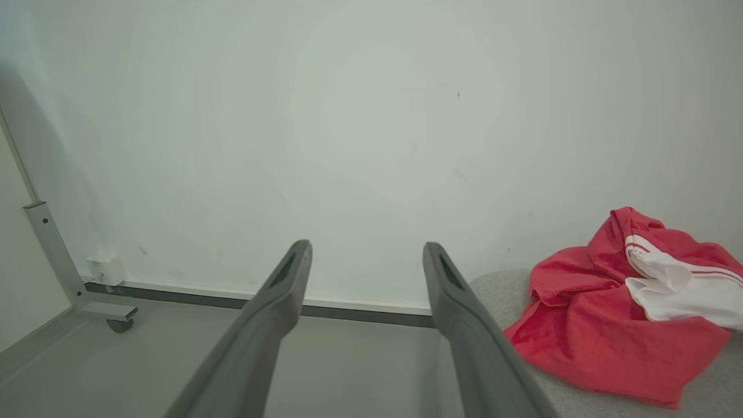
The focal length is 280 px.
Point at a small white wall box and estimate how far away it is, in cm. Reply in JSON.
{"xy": [104, 263], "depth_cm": 82.8}
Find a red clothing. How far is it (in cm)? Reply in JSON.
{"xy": [584, 334], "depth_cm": 25.7}
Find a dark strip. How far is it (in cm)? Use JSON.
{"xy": [408, 320], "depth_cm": 78.6}
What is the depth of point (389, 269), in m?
0.733
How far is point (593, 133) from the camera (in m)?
0.532
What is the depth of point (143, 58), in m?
0.610
